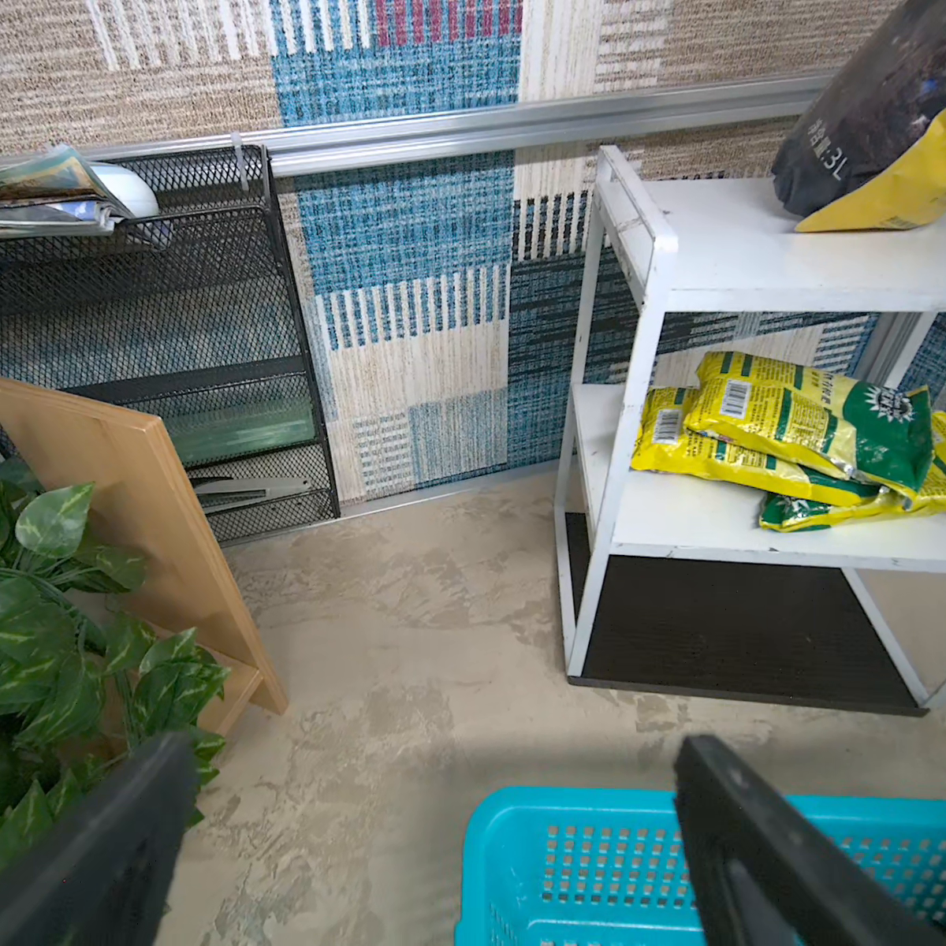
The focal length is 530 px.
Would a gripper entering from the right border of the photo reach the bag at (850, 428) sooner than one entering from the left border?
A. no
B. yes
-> B
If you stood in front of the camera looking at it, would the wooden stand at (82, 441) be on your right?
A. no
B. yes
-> B
